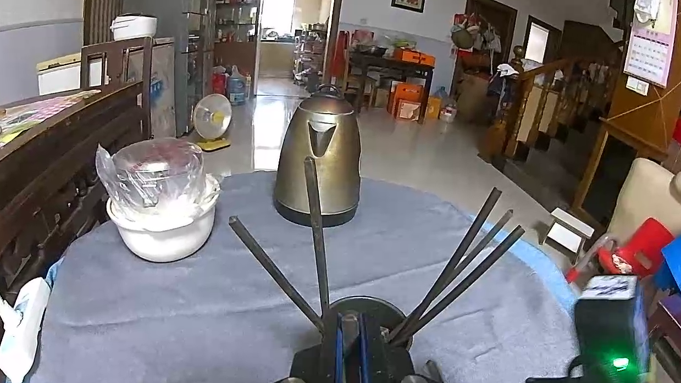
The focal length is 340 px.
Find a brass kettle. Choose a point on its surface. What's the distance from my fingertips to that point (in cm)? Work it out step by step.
Where the fingertips would meet: at (343, 322), depth ≈ 13.1 cm
Brass kettle: at (322, 129), depth ≈ 49.9 cm
Ahead = object depth - fingertip depth = 49.9 - 13.1 = 36.8 cm
Right of the fingertips ≈ -3.3 cm
Down from the fingertips ≈ -19.4 cm
Straight-line distance = √(ahead² + right² + down²) = √(36.8² + (-3.3)² + (-19.4)²) = 41.7 cm
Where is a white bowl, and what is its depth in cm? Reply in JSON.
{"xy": [157, 246], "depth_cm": 41.3}
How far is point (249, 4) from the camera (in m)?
3.50
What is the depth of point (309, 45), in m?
4.22
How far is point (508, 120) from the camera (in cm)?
283.6
